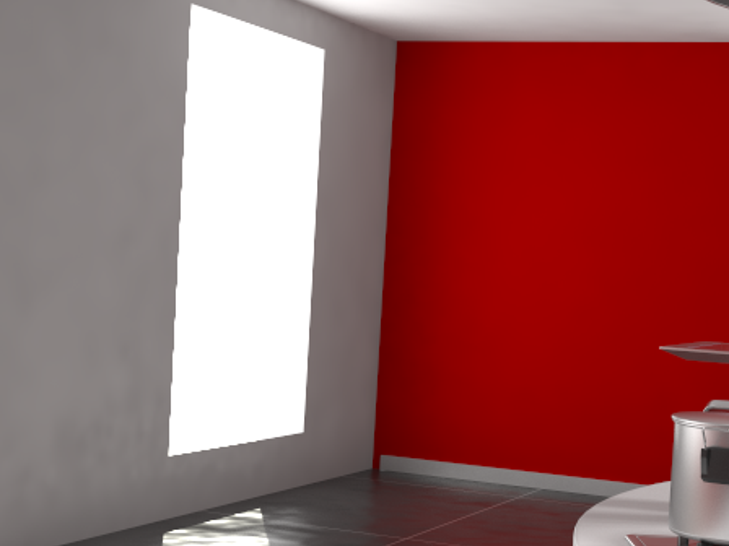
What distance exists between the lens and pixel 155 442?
6.74m

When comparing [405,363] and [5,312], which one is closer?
[5,312]

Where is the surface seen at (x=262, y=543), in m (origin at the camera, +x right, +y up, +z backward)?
(-0.44, -1.19, -6.37)

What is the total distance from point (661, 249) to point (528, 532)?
6.56 ft

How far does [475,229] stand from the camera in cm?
854

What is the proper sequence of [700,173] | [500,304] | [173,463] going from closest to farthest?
[173,463] < [700,173] < [500,304]

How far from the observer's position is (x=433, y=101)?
868cm

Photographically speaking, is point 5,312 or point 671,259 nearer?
point 5,312

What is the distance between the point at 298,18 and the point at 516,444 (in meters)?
2.73

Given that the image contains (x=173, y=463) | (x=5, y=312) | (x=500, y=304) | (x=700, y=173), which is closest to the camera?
(x=5, y=312)

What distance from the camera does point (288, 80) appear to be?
8.09 metres

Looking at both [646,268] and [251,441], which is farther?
[646,268]

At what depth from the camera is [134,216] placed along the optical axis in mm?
6512

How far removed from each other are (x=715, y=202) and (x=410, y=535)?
8.73 ft

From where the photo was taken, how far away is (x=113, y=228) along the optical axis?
6380 mm

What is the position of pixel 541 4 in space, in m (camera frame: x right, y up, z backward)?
(0.88, 1.34, -7.22)

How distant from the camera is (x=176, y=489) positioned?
6.92 metres

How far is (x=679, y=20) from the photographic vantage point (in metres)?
7.35

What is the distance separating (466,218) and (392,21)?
1.25 meters

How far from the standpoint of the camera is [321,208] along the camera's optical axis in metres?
8.06

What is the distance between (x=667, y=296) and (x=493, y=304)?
1055mm

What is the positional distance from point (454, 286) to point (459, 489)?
124 cm

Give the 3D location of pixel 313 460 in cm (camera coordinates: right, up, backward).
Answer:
(-28, -106, -813)
